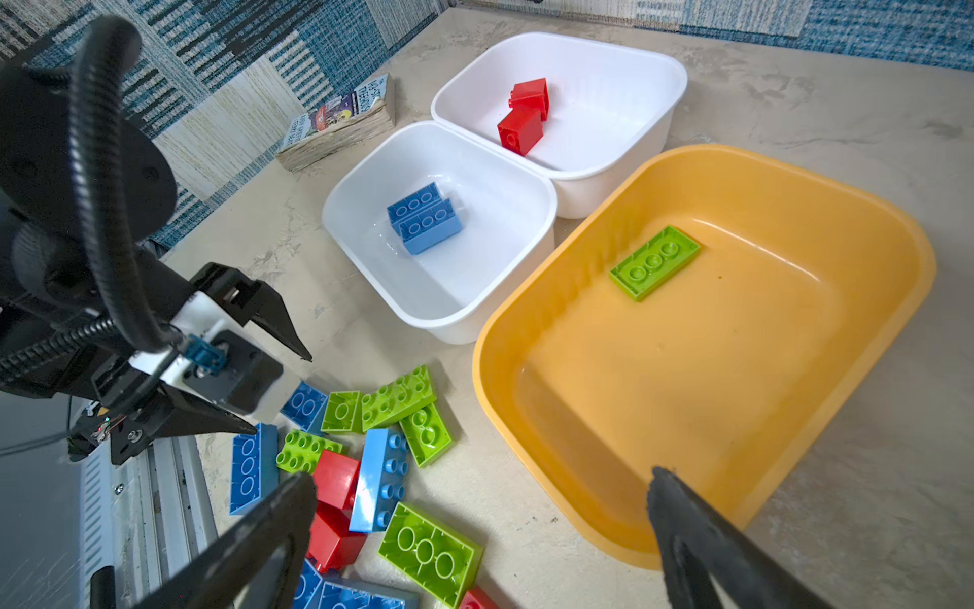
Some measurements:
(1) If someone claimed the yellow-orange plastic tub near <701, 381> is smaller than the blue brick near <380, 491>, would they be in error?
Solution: yes
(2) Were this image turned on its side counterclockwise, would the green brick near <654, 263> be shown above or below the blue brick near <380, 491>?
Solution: above
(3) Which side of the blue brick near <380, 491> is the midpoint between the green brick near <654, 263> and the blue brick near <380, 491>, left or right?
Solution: right
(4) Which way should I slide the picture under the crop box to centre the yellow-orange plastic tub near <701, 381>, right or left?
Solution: left
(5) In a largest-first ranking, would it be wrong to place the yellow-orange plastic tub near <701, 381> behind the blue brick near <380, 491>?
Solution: yes
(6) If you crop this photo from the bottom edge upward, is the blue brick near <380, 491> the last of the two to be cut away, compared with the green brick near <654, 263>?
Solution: no
